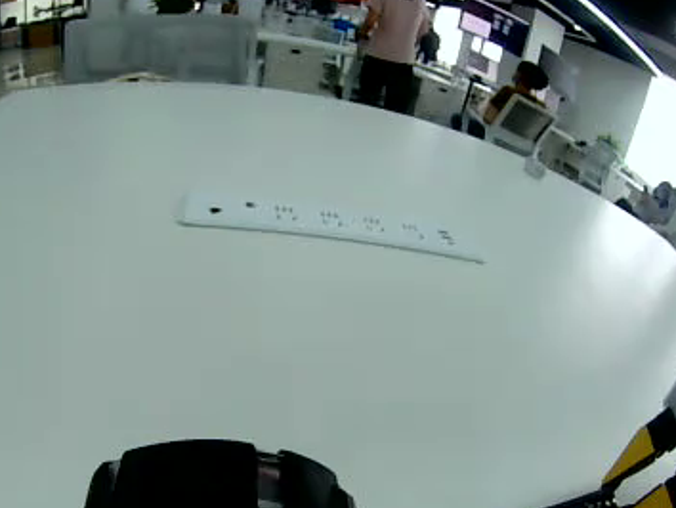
Can you see whether the surface at (x=60, y=407) or the surface at (x=60, y=211) is farther from the camera?
The surface at (x=60, y=211)
depth check: the surface at (x=510, y=65) vs the surface at (x=573, y=212), which is farther
The surface at (x=510, y=65)
Which of the surface at (x=266, y=291) and the surface at (x=39, y=44) is the camera farther from?
The surface at (x=39, y=44)
How far is the surface at (x=571, y=191) from me, looking through this camera?
About 95.8 cm
Estimate the real-world distance between the surface at (x=573, y=212) and the surface at (x=60, y=211).
About 89.6 cm
How far is it from the surface at (x=510, y=65) over to the surface at (x=39, y=44)?
About 593.6 cm
